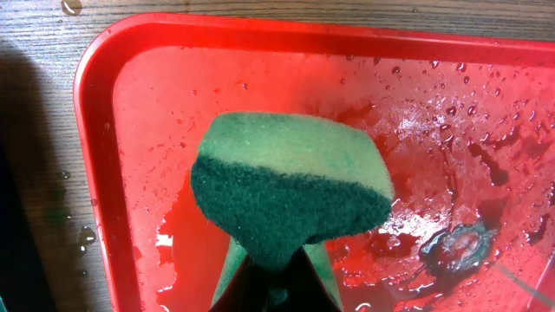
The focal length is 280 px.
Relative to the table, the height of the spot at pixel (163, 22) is 0.018 meters.
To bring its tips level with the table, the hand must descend 0.102 meters.
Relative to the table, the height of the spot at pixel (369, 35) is 0.016 meters.
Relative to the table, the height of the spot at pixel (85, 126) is 0.019 meters.
